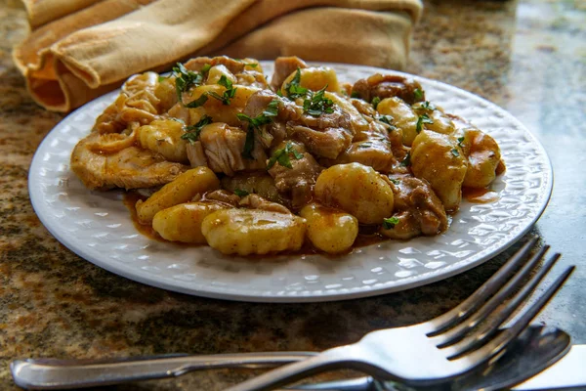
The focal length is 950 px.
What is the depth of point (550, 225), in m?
0.438
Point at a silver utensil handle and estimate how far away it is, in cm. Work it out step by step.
Location: (134, 369)
Edges: (14, 375), (313, 355)
Span in the image = sqrt((313 - 14)**2 + (375 - 355)**2) = 300 px
Physical span ~ 10.4 cm
Depth = focal length * physical span / span in the image = 950 * 10.4 / 300 = 32.9 cm
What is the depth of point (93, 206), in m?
0.425
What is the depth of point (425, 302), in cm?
38.4
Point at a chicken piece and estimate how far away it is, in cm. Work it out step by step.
Location: (121, 166)
Edges: (71, 161), (185, 170)
Span in the image = sqrt((185 - 71)**2 + (170 - 161)**2) = 114 px
Physical span ~ 5.2 cm
Depth = focal length * physical span / span in the image = 950 * 5.2 / 114 = 43.3 cm
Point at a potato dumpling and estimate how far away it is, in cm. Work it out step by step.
Location: (253, 232)
Edges: (201, 230), (305, 233)
Span in the image = sqrt((305 - 201)**2 + (233 - 230)**2) = 104 px
Physical span ~ 4.2 cm
Depth = focal length * physical span / span in the image = 950 * 4.2 / 104 = 38.4 cm
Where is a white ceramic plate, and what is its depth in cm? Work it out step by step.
Location: (294, 274)
Edges: (52, 231), (544, 207)
Span in the image = sqrt((544 - 52)**2 + (231 - 207)**2) = 493 px
Physical span ~ 20.4 cm
Depth = focal length * physical span / span in the image = 950 * 20.4 / 493 = 39.3 cm
